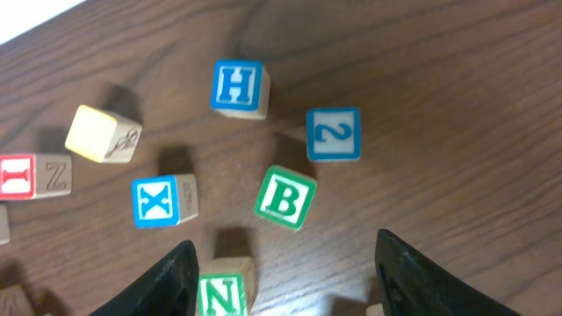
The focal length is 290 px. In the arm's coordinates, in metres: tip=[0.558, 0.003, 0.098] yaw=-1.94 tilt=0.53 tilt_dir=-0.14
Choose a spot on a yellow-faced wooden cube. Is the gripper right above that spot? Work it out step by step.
Yellow-faced wooden cube: pixel (104, 134)
Spot straight below the gripper: (295, 227)
Gap right in the image ≈ -0.125 m
Gap up in the image ≈ 0.056 m
Image right, in the arm's axes = (cos(yaw), sin(yaw)) = (cos(-1.94), sin(-1.94)) = (-0.361, -0.933)
Image up, in the arm's axes = (-sin(yaw), cos(yaw)) = (0.933, -0.361)
Move = gap right × image right + gap up × image up = -0.125 × (-0.361, -0.933) + 0.056 × (0.933, -0.361) = (0.097, 0.096) m
Target = tip + move = (0.558, 0.003) + (0.097, 0.096) = (0.655, 0.099) m
Length of the move = √(0.097² + 0.096²) = 0.136 m
Lined up (within 0.02 m)? 0.136 ≥ 0.02, so no
